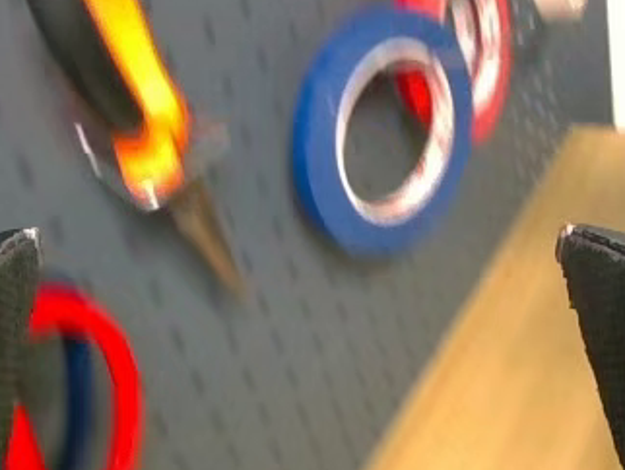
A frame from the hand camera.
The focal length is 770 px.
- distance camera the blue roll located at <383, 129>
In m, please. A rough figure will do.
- Around 0.38 meters.
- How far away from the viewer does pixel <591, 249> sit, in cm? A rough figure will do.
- 10 centimeters from the camera.
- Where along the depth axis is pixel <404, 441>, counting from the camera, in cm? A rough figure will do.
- Around 46 centimeters.
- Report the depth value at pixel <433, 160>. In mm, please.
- Approximately 410 millimeters.
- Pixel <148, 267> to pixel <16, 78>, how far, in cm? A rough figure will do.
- Estimated: 8 centimeters.
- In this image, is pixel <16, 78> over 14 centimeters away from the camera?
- yes
